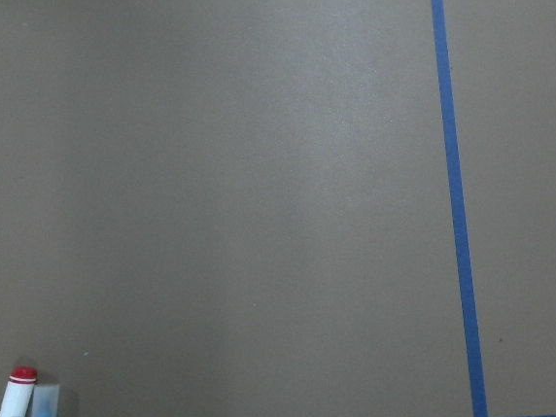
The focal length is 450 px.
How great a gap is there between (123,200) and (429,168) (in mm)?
231

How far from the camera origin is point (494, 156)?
34.5cm

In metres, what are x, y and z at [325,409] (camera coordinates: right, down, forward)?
(0.032, 0.137, 0.303)

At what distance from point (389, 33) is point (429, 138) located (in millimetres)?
95

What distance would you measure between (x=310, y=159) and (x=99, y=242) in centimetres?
16.6

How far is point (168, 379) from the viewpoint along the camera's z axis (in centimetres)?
30.5

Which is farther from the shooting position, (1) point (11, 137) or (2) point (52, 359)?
(1) point (11, 137)

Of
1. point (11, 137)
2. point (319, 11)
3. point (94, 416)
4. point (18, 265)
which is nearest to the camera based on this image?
point (94, 416)

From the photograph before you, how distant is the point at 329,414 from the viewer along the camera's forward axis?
0.302 meters

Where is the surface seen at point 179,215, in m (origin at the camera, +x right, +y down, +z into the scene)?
(-0.072, 0.005, 0.331)

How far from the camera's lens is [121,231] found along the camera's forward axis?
32.8 cm

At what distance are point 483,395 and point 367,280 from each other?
0.366 feet

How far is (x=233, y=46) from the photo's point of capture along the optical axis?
362 millimetres

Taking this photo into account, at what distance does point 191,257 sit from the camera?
32.5 cm

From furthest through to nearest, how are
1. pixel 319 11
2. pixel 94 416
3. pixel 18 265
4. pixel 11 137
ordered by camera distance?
pixel 319 11 > pixel 11 137 > pixel 18 265 > pixel 94 416

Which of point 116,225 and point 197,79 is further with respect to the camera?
point 197,79

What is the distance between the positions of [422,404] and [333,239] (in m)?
0.129

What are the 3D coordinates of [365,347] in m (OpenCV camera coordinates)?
(0.062, 0.098, 0.312)

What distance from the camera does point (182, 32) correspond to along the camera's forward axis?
1.195 feet

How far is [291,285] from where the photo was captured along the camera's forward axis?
321 mm

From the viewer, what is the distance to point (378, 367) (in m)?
0.309

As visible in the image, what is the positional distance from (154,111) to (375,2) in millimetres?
203

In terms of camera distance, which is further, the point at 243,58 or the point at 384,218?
the point at 243,58
